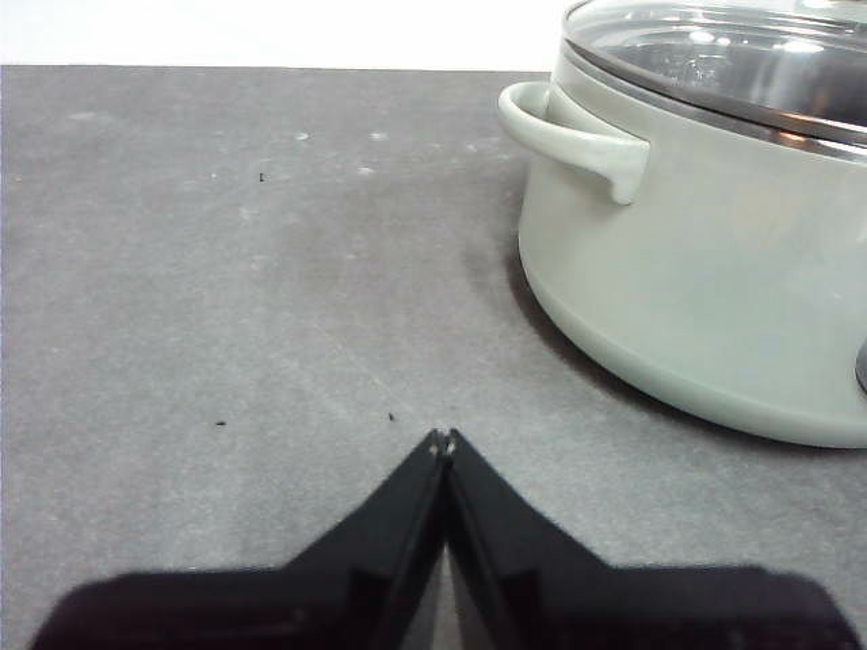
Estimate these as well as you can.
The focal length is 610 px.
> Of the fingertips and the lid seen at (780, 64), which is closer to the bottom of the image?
the fingertips
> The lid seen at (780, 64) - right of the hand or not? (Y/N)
Y
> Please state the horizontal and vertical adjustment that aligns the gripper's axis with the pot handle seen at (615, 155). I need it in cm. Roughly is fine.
right 6 centimetres / up 5 centimetres
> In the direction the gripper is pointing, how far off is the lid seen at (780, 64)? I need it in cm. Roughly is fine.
27 centimetres
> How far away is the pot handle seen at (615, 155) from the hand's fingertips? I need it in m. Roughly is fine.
0.15 metres
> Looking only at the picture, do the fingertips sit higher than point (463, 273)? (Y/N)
N
